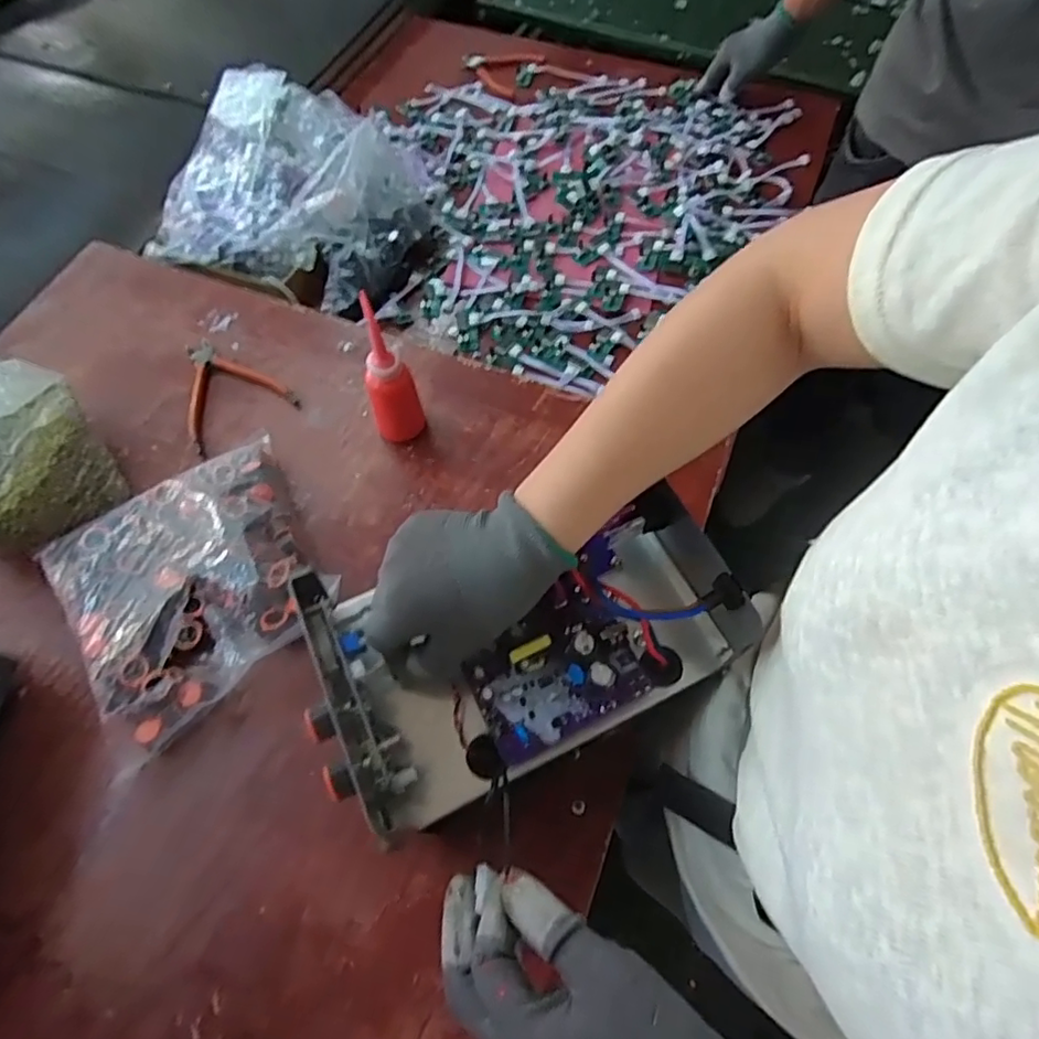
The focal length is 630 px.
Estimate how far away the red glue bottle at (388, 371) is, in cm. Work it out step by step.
Edge pixels: (360, 291), (407, 442)
Actual span across the line of sight ≈ 14.4 cm
Span in pixels = √((407 - 360)² + (442 - 291)²) = 158 px
Distance from the camera = focal length × actual span / span in pixels = 630 × 14.4 / 158 = 57.4 cm
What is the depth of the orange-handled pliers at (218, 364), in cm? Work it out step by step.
Edge pixels: (205, 342), (205, 460)
Actual span across the line of sight ≈ 12.2 cm
Span in pixels = 460 - 342 = 118 px
Distance from the camera = focal length × actual span / span in pixels = 630 × 12.2 / 118 = 65.1 cm
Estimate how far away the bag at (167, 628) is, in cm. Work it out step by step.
Edge pixels: (52, 593), (289, 491)
Actual span across the line of sight ≈ 21.7 cm
Span in pixels = √((289 - 52)² + (593 - 491)²) = 258 px
Distance from the camera = focal length × actual span / span in pixels = 630 × 21.7 / 258 = 53.0 cm
